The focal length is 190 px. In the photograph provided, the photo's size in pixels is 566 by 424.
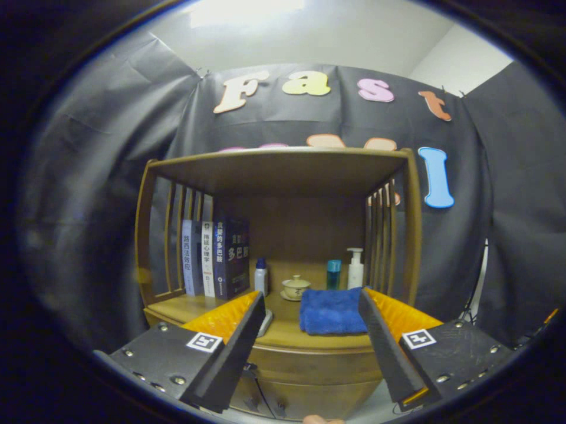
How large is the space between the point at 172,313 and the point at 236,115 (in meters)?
0.904

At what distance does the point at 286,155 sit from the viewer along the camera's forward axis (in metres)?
0.334

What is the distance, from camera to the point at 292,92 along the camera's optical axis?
76.2 cm

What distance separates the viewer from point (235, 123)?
0.782 meters

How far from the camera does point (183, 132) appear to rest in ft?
2.632

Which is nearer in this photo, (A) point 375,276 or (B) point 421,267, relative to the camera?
(A) point 375,276

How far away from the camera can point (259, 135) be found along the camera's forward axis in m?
0.746

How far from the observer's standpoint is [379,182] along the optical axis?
0.419 metres

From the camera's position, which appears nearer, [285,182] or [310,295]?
[310,295]

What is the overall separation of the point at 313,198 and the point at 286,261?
0.260 m

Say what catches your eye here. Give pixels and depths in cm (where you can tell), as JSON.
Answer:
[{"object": "folded blue towel", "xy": [333, 310], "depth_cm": 32.9}, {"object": "countertop", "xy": [285, 337], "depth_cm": 29.7}, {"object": "cabinet", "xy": [285, 247], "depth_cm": 62.8}, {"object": "drawer", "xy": [315, 368]}]

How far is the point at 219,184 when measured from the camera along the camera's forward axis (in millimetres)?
531

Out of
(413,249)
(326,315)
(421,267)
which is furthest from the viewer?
(421,267)

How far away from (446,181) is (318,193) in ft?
1.869

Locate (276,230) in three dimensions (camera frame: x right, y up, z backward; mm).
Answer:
(-22, -70, -642)

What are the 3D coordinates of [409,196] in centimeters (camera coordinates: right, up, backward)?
(19.8, 3.0, -25.8)

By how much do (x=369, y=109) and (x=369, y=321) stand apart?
0.909 m

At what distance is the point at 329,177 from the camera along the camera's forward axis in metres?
0.431
